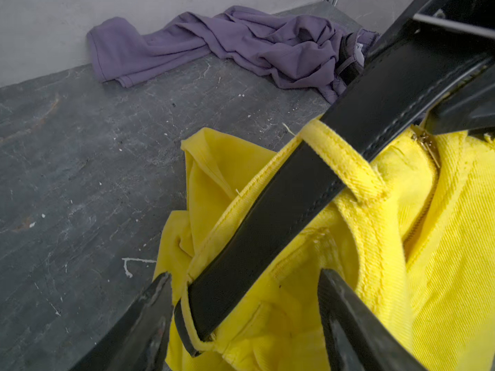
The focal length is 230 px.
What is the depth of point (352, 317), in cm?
7.3
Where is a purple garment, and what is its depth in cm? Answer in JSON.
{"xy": [287, 48], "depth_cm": 49.4}
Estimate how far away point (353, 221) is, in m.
0.098
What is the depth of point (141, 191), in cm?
33.7
